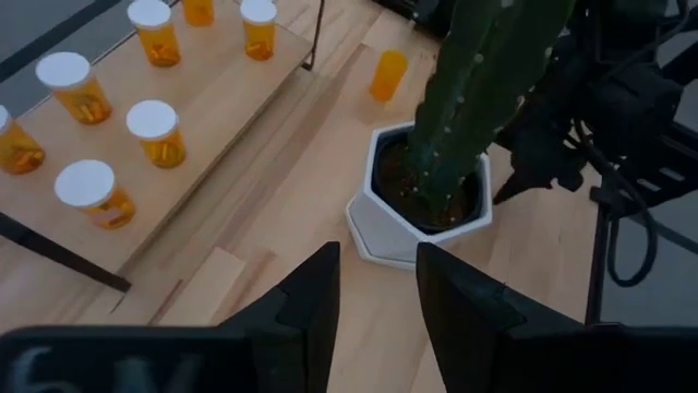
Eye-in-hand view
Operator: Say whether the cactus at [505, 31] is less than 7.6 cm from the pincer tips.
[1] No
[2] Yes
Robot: 1
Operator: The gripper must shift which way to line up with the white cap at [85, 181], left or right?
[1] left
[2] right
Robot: 1
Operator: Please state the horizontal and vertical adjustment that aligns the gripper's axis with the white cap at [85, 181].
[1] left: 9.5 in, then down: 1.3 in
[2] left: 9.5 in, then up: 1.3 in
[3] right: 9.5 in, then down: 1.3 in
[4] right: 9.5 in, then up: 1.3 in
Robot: 1
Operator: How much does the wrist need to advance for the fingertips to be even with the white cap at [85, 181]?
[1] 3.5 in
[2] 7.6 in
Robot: 2
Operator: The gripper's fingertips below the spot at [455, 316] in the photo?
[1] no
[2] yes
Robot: 1
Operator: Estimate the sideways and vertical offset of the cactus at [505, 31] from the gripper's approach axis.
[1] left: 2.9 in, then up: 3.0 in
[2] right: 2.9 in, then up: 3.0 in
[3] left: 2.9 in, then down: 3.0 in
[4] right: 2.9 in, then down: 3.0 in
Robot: 2
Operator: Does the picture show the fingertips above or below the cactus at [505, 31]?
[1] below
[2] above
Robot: 1
